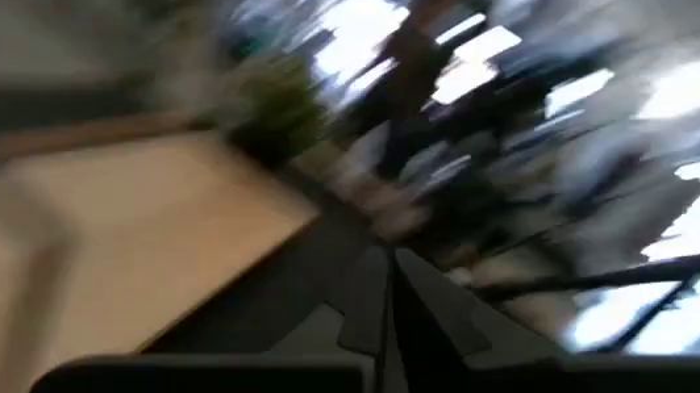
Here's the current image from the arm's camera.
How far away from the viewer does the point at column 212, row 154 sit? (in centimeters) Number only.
49.8
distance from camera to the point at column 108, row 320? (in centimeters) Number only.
26.4
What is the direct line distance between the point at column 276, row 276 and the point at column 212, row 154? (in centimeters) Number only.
16.4
